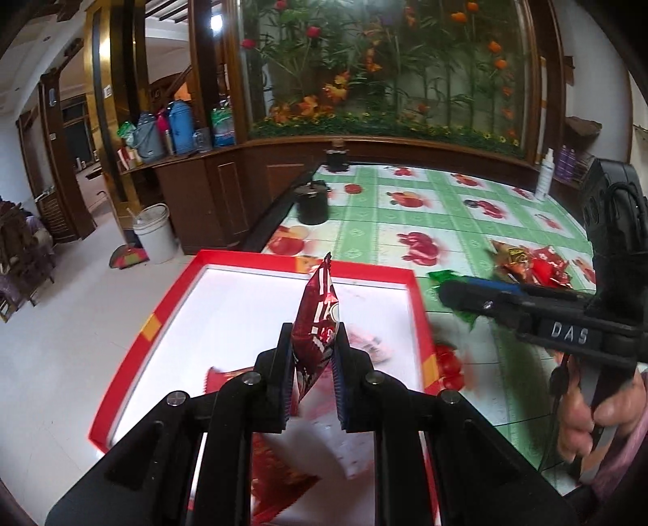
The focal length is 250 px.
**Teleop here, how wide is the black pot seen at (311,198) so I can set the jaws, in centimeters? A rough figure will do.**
Around 5 centimeters.

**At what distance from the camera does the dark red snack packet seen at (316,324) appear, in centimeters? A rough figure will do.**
Around 10 centimeters.

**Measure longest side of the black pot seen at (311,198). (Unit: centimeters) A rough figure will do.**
Around 7 centimeters.

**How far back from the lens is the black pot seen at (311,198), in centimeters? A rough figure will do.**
Around 39 centimeters.

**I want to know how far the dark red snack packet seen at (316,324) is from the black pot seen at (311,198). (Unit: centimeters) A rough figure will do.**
Around 32 centimeters.

